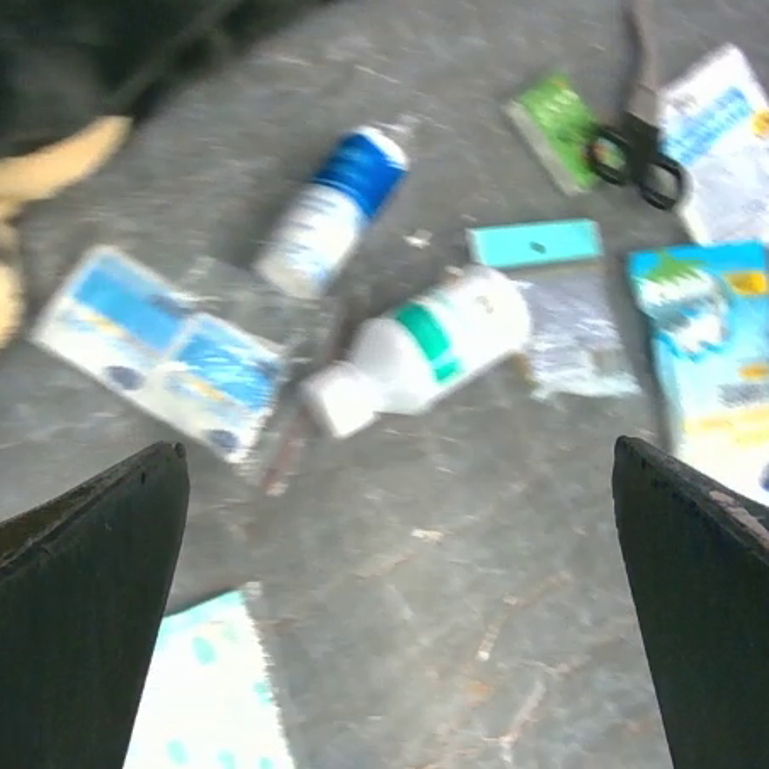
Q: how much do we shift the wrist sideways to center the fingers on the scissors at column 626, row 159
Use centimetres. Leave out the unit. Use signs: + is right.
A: 11.9
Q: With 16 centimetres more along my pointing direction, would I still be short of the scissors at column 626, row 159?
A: Yep.
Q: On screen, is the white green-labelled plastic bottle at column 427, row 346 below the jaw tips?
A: Nope.
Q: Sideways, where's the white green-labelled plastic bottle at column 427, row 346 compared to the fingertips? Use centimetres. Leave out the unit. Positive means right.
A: 1.2
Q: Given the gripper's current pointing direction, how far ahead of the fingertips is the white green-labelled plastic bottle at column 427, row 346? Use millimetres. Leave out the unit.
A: 122
